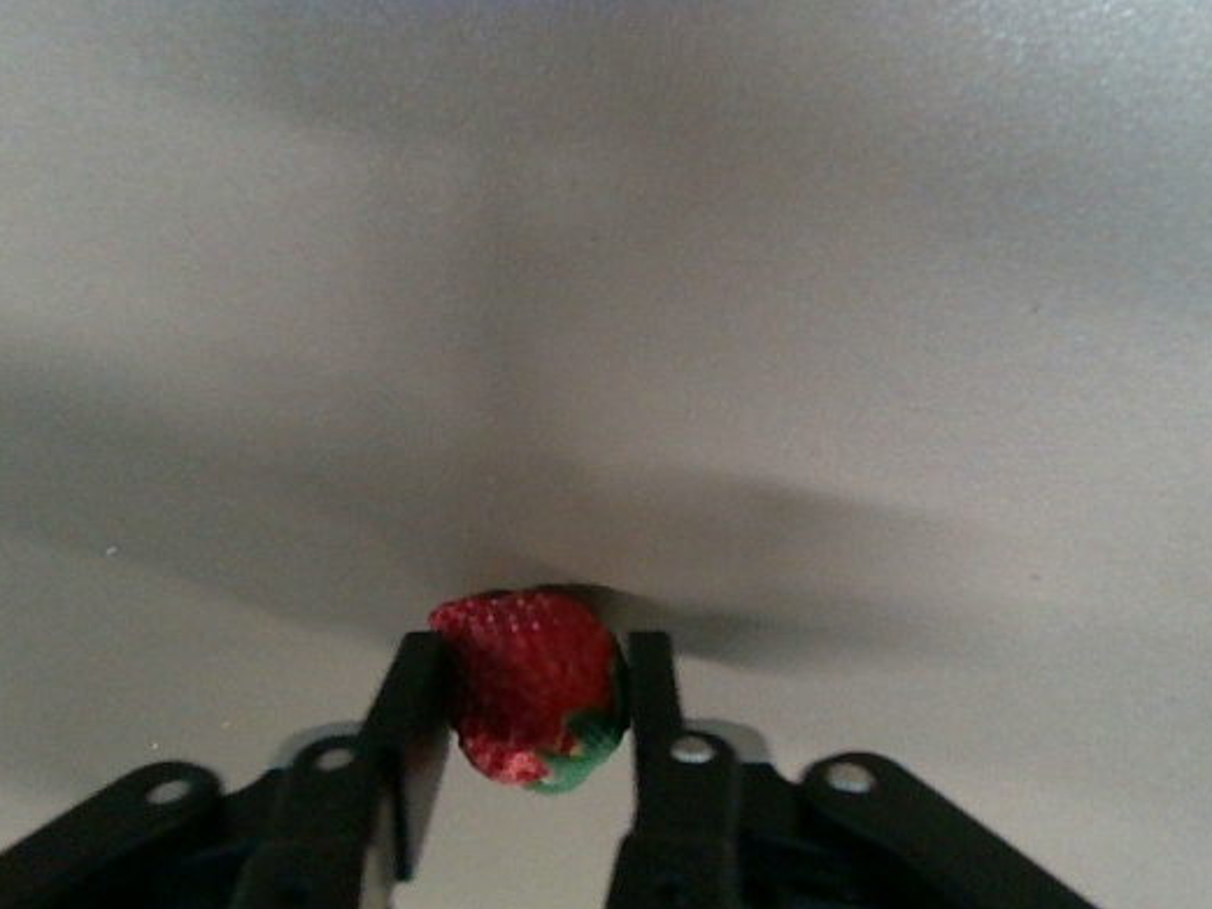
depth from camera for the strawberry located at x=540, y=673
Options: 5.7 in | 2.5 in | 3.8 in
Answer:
5.7 in
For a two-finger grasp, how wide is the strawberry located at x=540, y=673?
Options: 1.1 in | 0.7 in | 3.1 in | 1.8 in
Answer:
1.1 in
